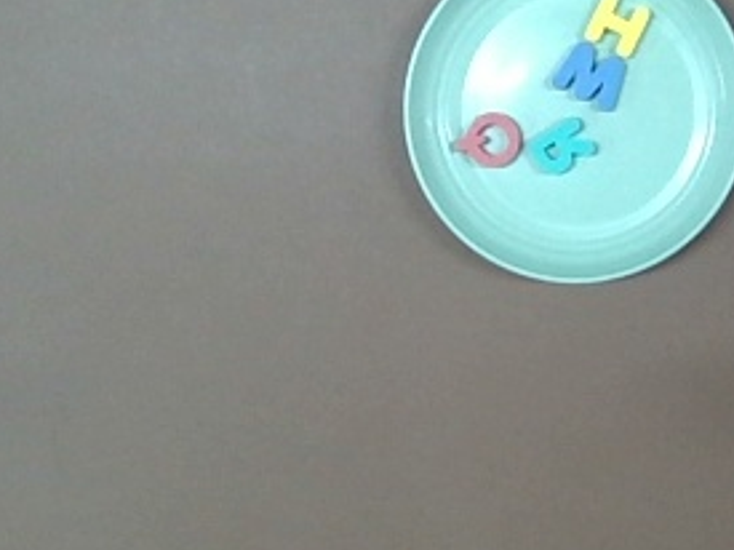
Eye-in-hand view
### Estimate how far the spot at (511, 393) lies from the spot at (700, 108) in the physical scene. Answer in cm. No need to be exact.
Approximately 21 cm.

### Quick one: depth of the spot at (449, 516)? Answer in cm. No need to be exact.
Approximately 66 cm.

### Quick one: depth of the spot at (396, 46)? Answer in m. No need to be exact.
Approximately 0.63 m.

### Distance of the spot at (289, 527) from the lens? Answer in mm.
Approximately 688 mm.

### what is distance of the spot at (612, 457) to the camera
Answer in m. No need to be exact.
Approximately 0.63 m.

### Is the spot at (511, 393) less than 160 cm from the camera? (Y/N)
Y.

